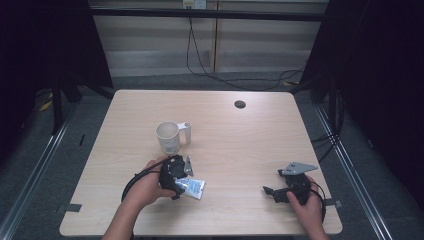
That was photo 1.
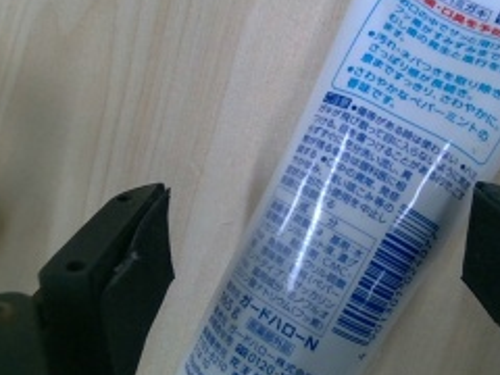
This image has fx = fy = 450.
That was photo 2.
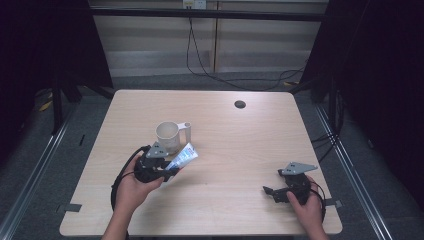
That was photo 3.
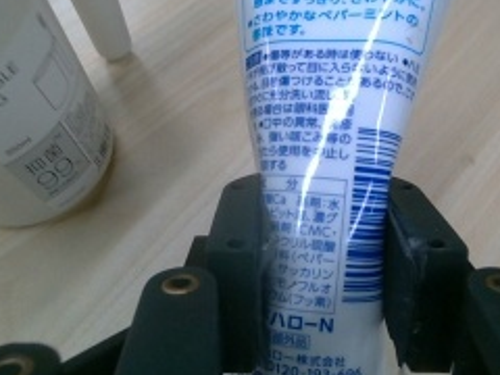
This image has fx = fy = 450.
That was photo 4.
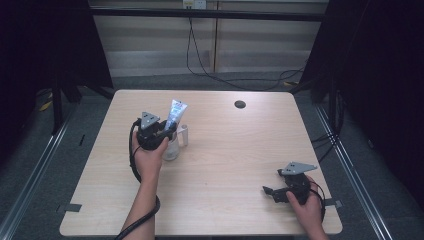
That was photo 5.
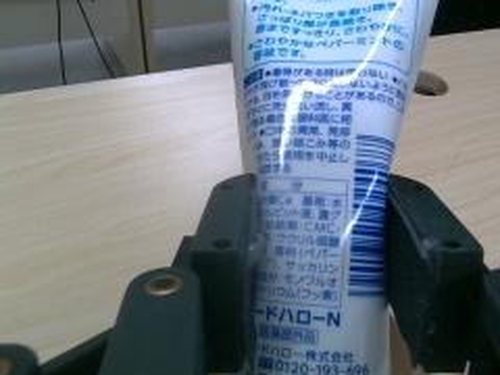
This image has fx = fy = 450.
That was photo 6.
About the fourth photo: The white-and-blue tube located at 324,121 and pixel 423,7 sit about 3 centimeters from each other.
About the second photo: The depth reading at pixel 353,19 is 11 centimeters.
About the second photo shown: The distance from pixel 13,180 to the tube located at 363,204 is 12 centimeters.
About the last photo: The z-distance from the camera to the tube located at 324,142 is 8 centimeters.
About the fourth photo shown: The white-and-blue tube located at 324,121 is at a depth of 9 centimeters.
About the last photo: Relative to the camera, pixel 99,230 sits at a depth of 26 centimeters.
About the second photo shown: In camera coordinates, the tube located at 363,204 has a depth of 10 centimeters.
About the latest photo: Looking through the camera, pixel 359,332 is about 8 centimeters away.
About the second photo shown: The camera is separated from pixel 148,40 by 15 centimeters.
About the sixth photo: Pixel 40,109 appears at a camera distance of 34 centimeters.
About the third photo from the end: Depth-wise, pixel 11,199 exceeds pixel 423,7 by 8 centimeters.
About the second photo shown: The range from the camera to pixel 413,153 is 10 centimeters.
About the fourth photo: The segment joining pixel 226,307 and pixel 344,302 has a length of 2 centimeters.
